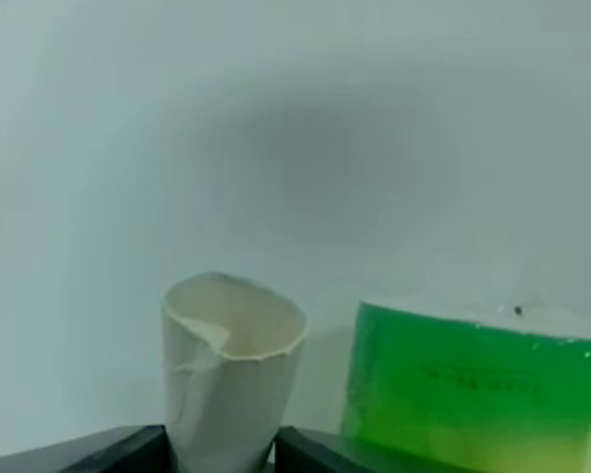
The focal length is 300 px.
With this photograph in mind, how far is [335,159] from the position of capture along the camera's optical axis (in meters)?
0.164

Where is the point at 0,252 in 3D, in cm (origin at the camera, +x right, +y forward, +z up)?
(-30.1, 21.5, -0.6)

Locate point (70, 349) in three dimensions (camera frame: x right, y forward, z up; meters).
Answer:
(-0.185, 0.190, -0.092)

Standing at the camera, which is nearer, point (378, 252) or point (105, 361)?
point (378, 252)

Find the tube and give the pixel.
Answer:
(228,392)

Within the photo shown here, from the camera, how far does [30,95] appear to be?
23.2cm

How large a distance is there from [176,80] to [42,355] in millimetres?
268

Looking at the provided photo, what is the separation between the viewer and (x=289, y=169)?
0.169 metres

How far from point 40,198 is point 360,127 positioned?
10.71 inches

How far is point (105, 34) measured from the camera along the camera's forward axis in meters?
0.222

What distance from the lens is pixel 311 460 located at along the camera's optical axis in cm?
7.0

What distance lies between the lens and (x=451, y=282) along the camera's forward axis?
14.3cm

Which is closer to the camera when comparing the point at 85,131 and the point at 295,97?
the point at 295,97

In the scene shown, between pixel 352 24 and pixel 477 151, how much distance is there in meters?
0.104

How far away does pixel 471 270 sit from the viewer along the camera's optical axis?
0.466 ft

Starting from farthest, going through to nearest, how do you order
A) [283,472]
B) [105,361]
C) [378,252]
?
1. [105,361]
2. [378,252]
3. [283,472]

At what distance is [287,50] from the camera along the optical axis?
0.592ft

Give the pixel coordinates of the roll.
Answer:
[485,392]

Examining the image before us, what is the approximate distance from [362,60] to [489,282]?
5.35 inches
